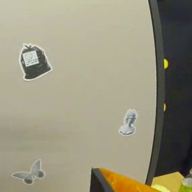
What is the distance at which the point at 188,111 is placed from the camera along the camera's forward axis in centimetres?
118.6

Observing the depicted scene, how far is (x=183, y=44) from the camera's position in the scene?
1.108 m

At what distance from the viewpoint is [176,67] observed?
111.1 centimetres

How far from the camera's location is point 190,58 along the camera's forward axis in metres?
1.137

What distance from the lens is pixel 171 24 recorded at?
106.8 cm

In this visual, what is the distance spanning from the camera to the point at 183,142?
1.220 m

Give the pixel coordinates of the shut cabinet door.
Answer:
(39,87)

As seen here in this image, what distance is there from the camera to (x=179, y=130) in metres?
1.191

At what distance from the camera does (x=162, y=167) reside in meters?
1.212

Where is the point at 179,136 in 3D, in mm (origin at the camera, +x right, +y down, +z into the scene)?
(502, 270, 1201)
